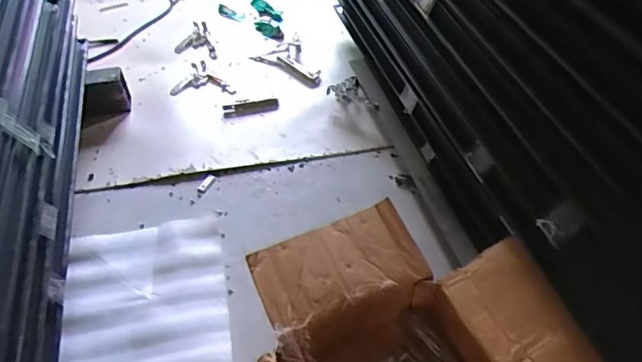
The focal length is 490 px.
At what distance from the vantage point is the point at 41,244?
2.493 ft

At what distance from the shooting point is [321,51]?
1398 mm

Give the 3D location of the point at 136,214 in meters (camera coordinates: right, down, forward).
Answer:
(-0.407, 0.073, 1.086)

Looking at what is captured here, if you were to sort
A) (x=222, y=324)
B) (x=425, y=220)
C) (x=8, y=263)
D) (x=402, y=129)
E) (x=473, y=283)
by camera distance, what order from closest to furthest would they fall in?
(x=8, y=263) → (x=473, y=283) → (x=222, y=324) → (x=425, y=220) → (x=402, y=129)

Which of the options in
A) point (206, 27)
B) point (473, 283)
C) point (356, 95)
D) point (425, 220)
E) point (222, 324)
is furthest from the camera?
point (206, 27)

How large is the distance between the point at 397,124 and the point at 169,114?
1.867 feet

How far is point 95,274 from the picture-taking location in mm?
936

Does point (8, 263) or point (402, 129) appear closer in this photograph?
point (8, 263)

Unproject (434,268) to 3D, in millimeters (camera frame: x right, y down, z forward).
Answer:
(226, 173, 974)

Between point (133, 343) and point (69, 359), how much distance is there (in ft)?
0.332

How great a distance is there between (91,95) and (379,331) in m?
0.905

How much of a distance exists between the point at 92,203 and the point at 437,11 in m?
0.794

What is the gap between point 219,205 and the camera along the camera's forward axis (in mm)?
1067

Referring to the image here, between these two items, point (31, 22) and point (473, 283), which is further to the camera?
point (31, 22)

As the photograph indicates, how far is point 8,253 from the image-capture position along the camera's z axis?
640 mm

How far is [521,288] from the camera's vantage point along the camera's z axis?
0.724m

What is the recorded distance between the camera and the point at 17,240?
661mm

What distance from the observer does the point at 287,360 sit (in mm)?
722

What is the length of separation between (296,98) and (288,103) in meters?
0.026

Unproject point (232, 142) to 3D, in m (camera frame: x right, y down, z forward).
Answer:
(-0.214, -0.093, 1.185)

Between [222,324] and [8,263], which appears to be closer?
[8,263]

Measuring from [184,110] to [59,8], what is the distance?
0.346 m

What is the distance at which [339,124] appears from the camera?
121.4 centimetres
